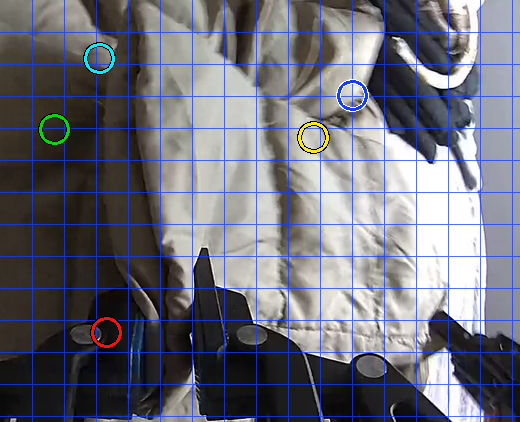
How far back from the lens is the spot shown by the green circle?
Roughly 12.4 centimeters.
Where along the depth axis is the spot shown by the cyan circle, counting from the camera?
Roughly 14.7 centimeters.
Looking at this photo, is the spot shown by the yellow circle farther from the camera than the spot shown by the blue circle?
No.
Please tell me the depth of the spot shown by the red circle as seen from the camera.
Roughly 7.9 centimeters.
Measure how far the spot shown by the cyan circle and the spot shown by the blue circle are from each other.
Roughly 18.3 centimeters.
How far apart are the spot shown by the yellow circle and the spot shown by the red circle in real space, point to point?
Roughly 17.8 centimeters.
